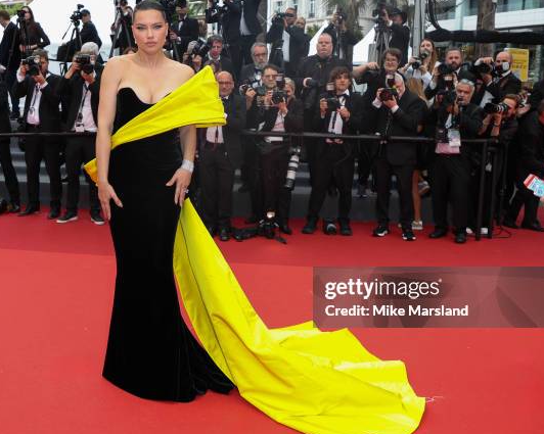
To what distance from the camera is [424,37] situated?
9803 millimetres

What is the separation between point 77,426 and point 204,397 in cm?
61

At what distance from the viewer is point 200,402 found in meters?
3.23

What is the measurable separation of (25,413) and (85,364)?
604 mm

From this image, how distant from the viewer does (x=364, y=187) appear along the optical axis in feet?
26.4

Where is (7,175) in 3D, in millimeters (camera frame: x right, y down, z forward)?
(-3037, -482, 8035)

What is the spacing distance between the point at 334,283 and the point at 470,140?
2.66 metres

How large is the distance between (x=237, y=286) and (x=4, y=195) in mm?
6297

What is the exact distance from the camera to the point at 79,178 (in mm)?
7871

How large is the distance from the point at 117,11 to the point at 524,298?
22.5 ft

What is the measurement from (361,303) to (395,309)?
8.8 inches

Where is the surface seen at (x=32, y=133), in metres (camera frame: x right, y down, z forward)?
(-2.67, -0.93, 7.80)

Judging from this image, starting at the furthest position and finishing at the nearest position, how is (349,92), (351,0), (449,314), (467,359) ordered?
1. (351,0)
2. (349,92)
3. (449,314)
4. (467,359)

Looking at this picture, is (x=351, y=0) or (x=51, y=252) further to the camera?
(x=351, y=0)

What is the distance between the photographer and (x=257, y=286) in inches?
206

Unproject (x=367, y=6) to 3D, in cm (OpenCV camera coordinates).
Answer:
(195, -430, 1443)

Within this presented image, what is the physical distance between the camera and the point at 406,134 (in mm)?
7106

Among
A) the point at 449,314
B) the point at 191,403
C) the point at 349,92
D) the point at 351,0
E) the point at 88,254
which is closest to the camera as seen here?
the point at 191,403

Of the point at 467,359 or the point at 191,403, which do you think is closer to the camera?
the point at 191,403

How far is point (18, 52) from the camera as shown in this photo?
34.0ft

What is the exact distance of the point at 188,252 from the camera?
10.9 feet

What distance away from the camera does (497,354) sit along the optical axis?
392 cm

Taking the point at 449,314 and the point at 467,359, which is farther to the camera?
the point at 449,314
